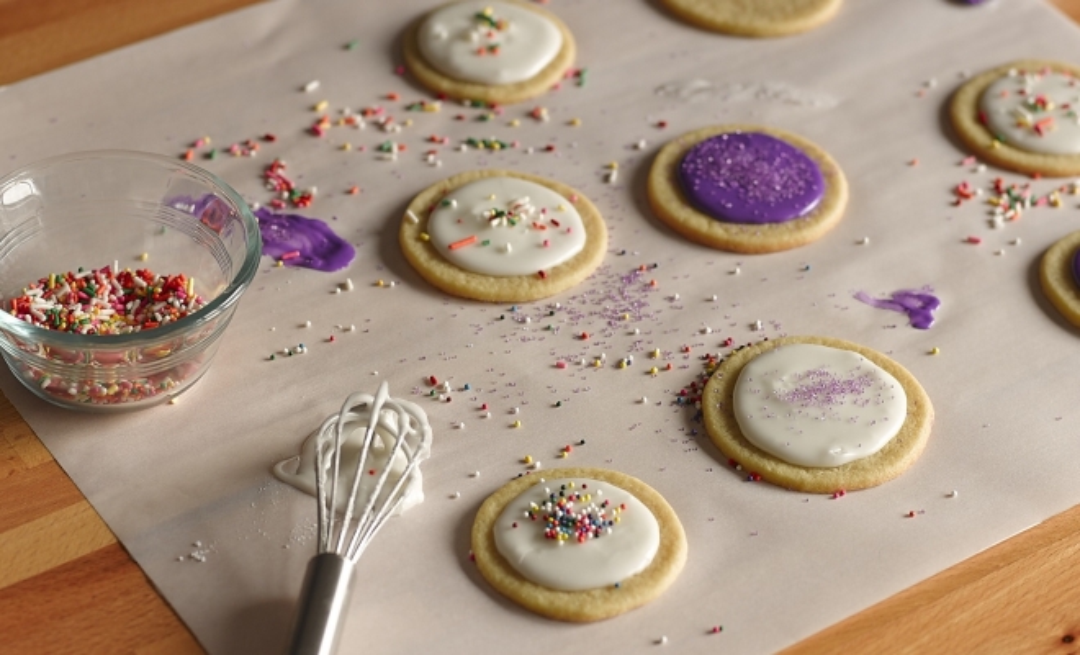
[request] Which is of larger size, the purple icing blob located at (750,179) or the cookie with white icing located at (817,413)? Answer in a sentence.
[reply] When sizing up the purple icing blob located at (750,179) and the cookie with white icing located at (817,413), the larger one is the cookie with white icing.
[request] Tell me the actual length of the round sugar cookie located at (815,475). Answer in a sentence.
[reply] End to end, the round sugar cookie located at (815,475) spans about 6.8 cm.
